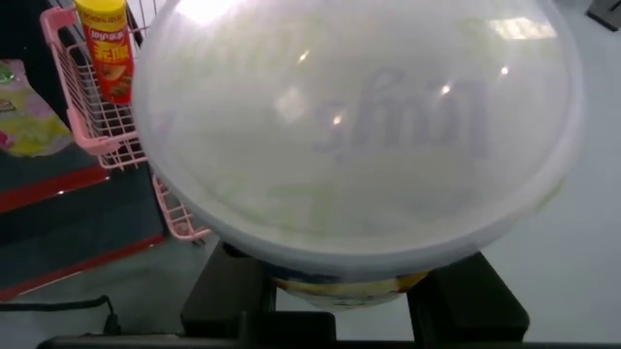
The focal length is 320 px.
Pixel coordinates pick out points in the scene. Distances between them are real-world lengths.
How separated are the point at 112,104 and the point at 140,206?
0.514 m

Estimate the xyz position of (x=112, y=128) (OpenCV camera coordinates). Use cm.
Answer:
(-36.8, -9.4, 59.8)

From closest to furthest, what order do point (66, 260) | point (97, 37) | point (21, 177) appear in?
point (97, 37) → point (21, 177) → point (66, 260)

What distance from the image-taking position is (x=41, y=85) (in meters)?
0.579

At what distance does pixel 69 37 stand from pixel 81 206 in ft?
2.039

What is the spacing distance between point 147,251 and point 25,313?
14.37 inches

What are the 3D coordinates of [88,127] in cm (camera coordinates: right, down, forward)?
(-36.5, -8.5, 53.0)

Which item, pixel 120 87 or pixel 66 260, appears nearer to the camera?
pixel 120 87

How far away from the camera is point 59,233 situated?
99.5 centimetres

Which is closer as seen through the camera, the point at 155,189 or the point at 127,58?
the point at 127,58

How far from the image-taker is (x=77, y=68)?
60.5 cm

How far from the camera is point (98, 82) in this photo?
59.8 cm

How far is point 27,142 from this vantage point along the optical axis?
637 millimetres

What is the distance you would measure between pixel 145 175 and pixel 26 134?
47.5 cm

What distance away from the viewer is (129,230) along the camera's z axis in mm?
1026

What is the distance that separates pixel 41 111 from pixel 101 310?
70.7cm

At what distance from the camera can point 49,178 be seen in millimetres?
663

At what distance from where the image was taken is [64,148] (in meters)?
0.685

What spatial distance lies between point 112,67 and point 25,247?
30.04 inches

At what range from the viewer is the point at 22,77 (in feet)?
1.790

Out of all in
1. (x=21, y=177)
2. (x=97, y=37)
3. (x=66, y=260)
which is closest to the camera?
(x=97, y=37)

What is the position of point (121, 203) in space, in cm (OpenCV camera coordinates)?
(-61.2, 8.0, 105.0)

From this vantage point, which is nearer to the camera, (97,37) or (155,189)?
(97,37)
